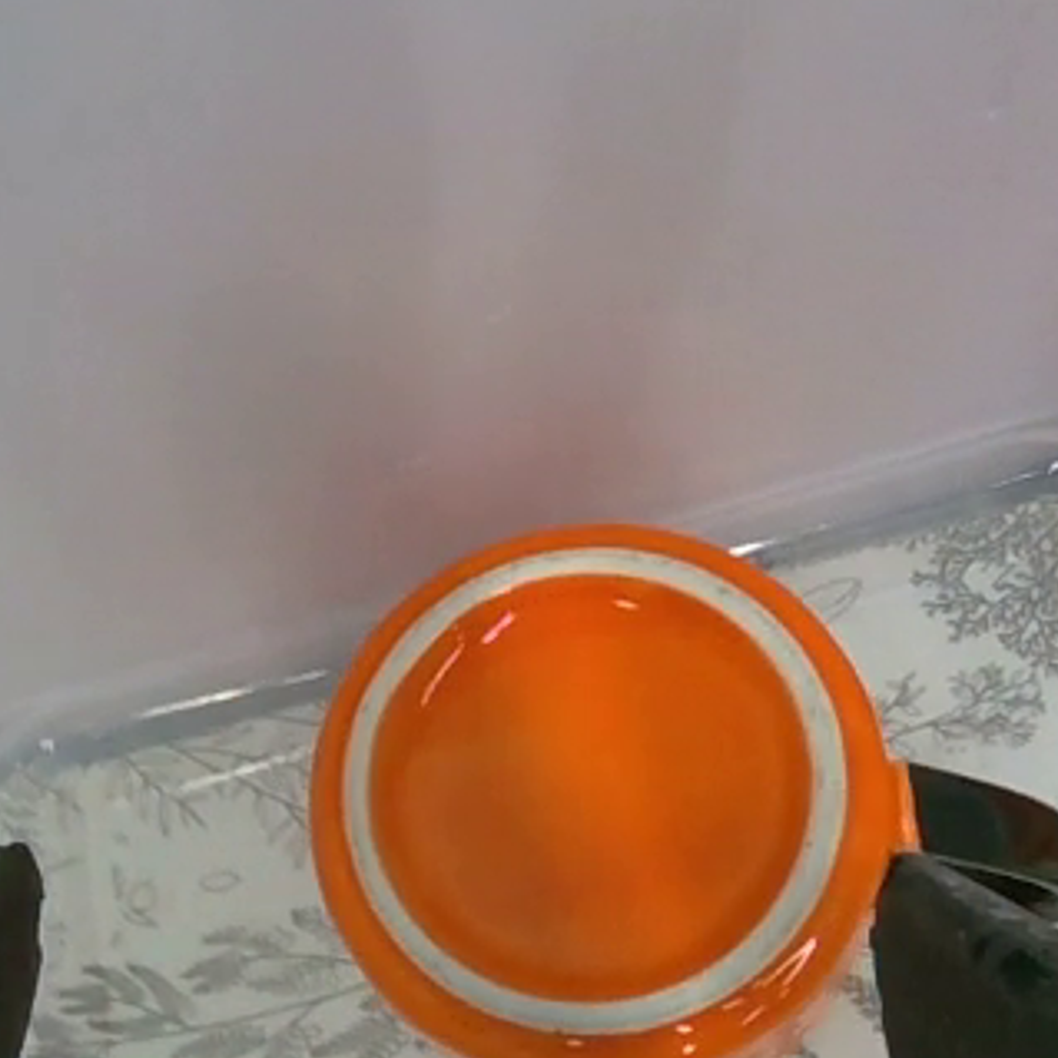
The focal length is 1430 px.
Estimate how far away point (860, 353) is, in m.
0.239
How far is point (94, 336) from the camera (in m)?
0.183
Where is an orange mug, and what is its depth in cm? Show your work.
Location: (618, 800)
Endpoints: (381, 628), (829, 998)
Size in the image = √((829 − 381)² + (998 − 628)²) = 581 px
True size ≈ 8.2 cm
Depth = focal length × true size ÷ size in the image = 1430 × 8.2 ÷ 581 = 20.2 cm
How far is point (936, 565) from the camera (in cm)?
29.2
